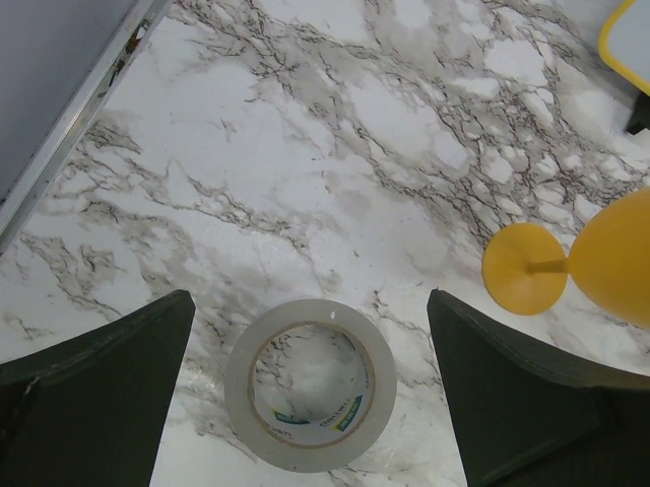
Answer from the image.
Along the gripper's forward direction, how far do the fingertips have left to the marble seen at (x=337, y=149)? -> Approx. 7.1 in.
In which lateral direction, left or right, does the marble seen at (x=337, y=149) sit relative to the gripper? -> Right, I think.
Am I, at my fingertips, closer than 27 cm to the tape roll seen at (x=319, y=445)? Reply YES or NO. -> YES
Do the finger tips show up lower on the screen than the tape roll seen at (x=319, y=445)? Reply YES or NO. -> NO.
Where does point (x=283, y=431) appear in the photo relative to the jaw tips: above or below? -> Point (x=283, y=431) appears below the jaw tips in the photo.
